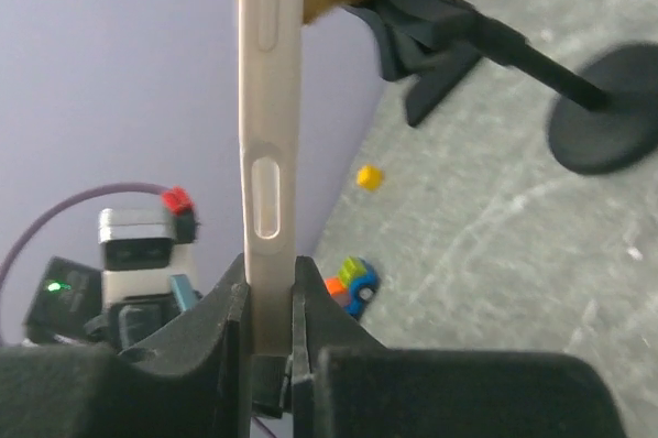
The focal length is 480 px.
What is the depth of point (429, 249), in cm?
53.5
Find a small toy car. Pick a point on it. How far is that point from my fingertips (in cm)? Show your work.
Where the fingertips would meet: pixel (277, 263), depth ≈ 14.9 cm
Small toy car: pixel (353, 285), depth ≈ 60.3 cm
Ahead = object depth - fingertip depth = 60.3 - 14.9 = 45.4 cm
Right of the fingertips ≈ 7.9 cm
Down from the fingertips ≈ 8.5 cm
Total distance = √(ahead² + right² + down²) = √(45.4² + 7.9² + 8.5²) = 46.9 cm
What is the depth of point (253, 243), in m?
0.110
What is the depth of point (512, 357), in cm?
3.4
